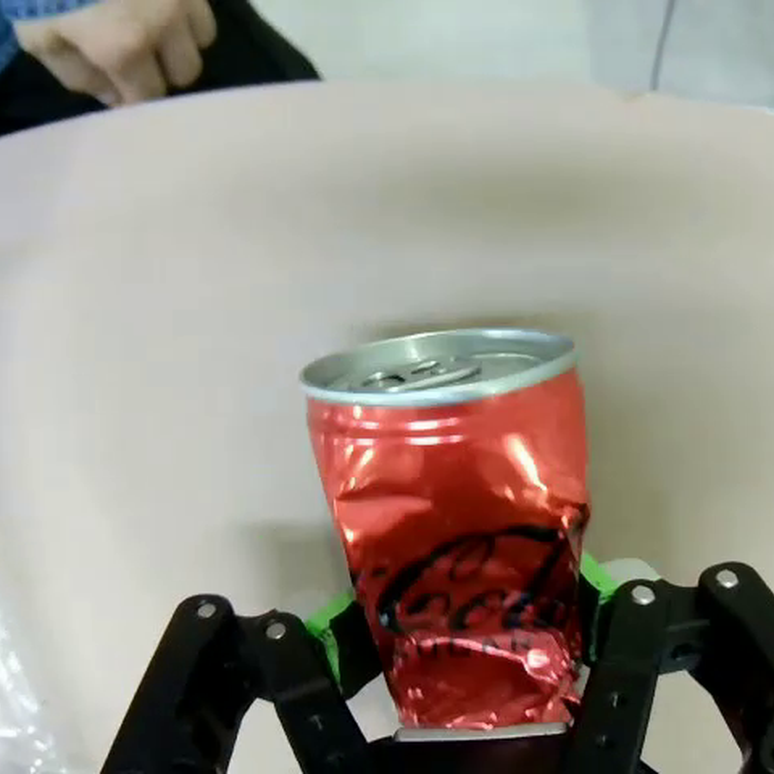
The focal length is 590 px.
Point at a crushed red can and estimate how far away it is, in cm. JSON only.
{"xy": [447, 434], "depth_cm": 10.3}
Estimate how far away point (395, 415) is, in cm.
10.3
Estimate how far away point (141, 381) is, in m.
0.133
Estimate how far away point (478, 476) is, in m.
0.105
